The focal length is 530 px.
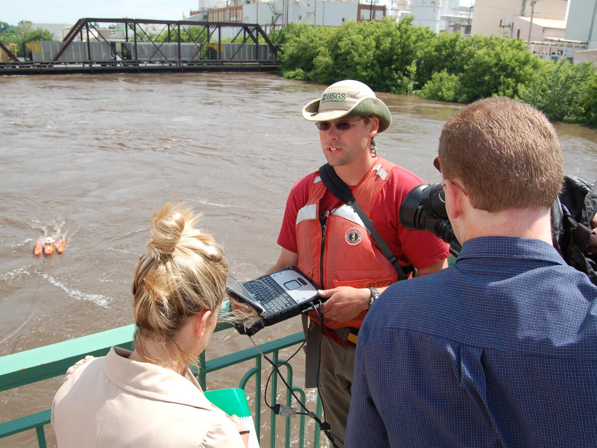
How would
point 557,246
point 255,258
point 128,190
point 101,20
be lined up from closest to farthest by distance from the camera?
point 557,246, point 255,258, point 128,190, point 101,20

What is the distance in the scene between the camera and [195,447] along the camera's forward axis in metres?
1.14

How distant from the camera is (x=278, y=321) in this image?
1.96m

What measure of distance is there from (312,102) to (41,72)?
39.6 metres

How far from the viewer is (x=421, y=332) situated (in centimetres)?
112

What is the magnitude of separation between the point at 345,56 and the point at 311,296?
124 ft

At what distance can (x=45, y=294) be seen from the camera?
293 inches

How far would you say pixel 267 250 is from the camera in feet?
29.8

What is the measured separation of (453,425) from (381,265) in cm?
115

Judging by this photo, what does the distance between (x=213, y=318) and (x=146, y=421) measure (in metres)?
0.35

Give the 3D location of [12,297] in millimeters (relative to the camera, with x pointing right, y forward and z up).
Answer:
(-4038, 7391, -1037)

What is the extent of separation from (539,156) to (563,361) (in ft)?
1.37

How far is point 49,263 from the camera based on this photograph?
330 inches

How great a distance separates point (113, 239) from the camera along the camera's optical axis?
365 inches

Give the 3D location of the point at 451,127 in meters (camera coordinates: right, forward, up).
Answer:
(0.35, 1.21, 0.22)

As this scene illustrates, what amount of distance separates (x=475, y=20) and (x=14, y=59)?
152ft

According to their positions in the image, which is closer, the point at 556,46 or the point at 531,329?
the point at 531,329

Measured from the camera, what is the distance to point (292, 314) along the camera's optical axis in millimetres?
2014

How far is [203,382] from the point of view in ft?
6.58

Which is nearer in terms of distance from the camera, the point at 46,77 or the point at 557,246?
the point at 557,246

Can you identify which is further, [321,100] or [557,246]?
[321,100]

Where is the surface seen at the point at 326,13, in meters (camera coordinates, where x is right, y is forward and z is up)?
(3.75, 70.68, 28.16)

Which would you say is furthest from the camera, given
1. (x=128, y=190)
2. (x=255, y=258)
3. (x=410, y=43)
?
(x=410, y=43)
